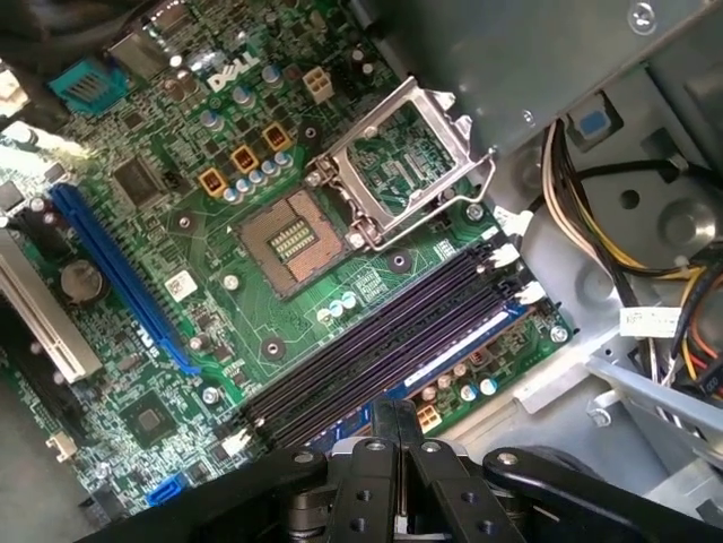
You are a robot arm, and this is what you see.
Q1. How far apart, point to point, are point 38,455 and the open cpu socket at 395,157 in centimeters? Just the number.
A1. 22.6

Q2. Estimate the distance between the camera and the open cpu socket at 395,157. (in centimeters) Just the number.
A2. 21.5

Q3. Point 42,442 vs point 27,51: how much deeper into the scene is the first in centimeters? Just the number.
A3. 6.9

